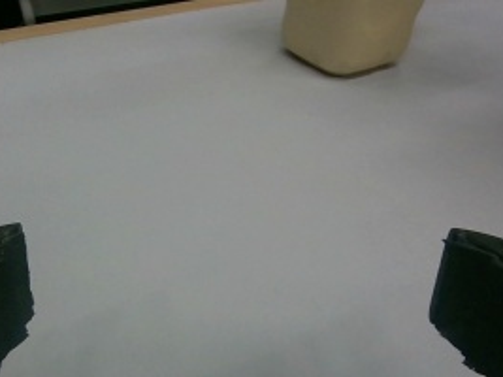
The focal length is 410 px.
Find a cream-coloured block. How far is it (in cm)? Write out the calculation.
Pixel: (349, 34)
Opposite edges: (283, 37), (409, 37)
Span in pixels = 409 - 283 = 126 px
Real span ≈ 9.6 cm
Distance from the camera = focal length · real span / span in pixels = 410 · 9.6 / 126 = 31.2 cm
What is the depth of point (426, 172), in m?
0.23
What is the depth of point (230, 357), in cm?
15.3
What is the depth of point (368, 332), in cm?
16.0
